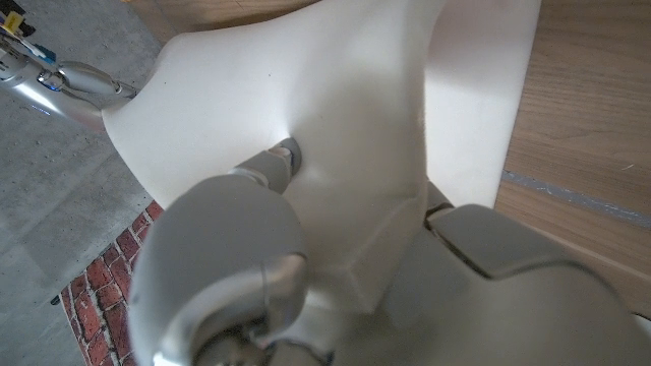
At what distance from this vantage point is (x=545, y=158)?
0.896 feet

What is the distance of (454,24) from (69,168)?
1105 millimetres

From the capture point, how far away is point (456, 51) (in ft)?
0.777

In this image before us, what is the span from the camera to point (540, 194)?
0.314 m

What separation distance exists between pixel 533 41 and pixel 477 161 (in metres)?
0.155

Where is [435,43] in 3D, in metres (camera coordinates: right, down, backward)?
(0.124, -0.143, -0.242)

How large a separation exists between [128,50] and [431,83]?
3.129ft

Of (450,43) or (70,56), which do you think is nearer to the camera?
(450,43)

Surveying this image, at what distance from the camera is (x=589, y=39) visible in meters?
0.183

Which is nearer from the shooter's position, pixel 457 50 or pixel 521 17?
pixel 521 17

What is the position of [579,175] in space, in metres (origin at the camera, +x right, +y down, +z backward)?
(0.302, -0.014, -0.264)

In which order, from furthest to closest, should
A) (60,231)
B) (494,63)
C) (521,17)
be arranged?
(60,231)
(494,63)
(521,17)

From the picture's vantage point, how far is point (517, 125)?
265mm

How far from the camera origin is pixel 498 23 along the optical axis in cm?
20.3

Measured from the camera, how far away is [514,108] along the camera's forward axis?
0.253 m

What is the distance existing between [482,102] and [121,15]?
1.007m

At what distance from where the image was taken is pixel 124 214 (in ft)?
3.058
